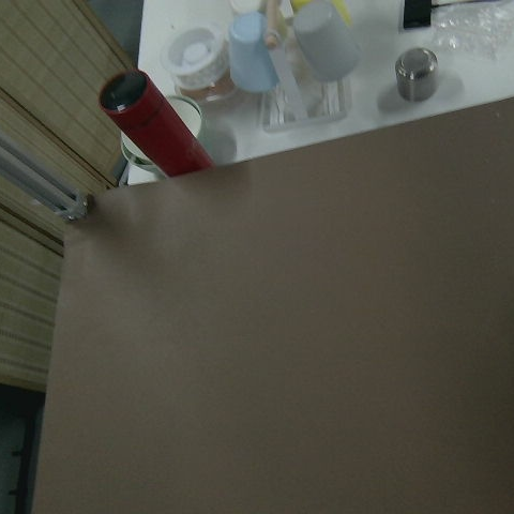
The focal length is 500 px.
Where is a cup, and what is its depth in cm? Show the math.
Position in the image: (329, 47)
Opposite edges: (302, 52), (349, 29)
Size in the image = √((349 - 302)² + (52 - 29)²) = 52 px
Real size ≈ 6.5 cm
Depth = focal length × real size / size in the image = 500 × 6.5 / 52 = 62.5 cm
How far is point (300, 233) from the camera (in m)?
0.56
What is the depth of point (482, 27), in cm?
73.2
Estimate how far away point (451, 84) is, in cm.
70.8
